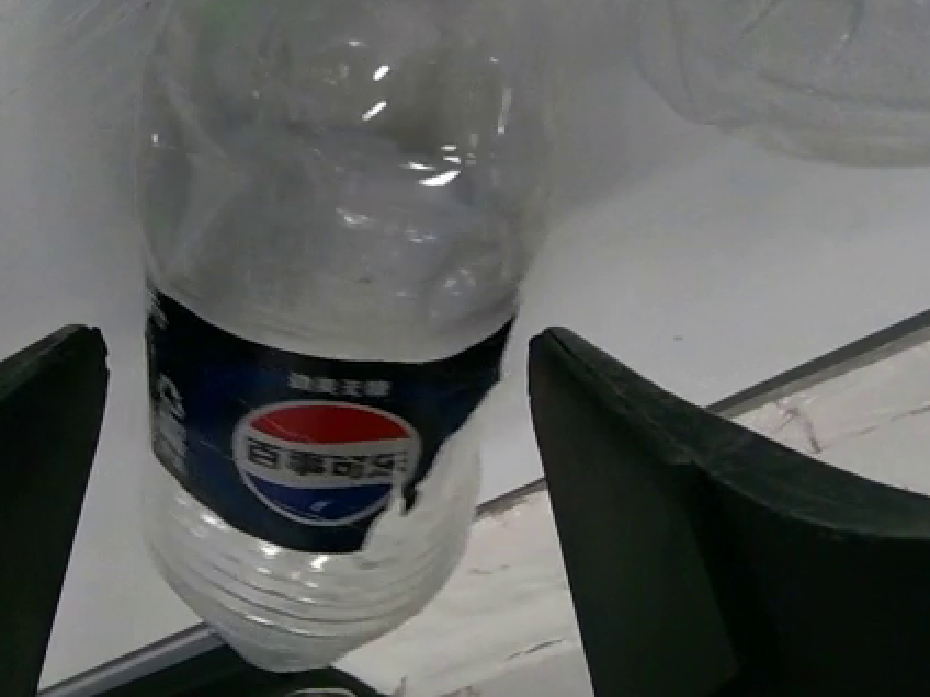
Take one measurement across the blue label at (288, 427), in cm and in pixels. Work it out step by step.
Physical size ≈ 4.0 cm
Edges: (153, 415), (443, 441)
Size in pixels = √((443 − 153)² + (441 − 415)²) = 291 px
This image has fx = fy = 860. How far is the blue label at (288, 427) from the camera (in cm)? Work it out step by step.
Distance = focal length × physical size ÷ size in pixels = 860 × 4.0 ÷ 291 = 11.8 cm
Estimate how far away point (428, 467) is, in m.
0.117
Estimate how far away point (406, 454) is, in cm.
11.4
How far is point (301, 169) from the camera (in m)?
0.098
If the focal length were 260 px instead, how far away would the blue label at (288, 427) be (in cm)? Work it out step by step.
Distance = focal length × physical size ÷ size in pixels = 260 × 4.0 ÷ 291 = 3.6 cm
